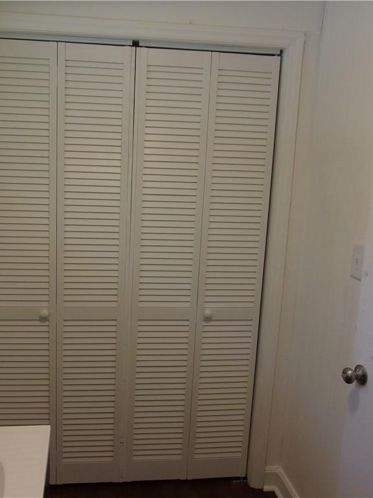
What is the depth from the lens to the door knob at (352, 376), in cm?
169.2
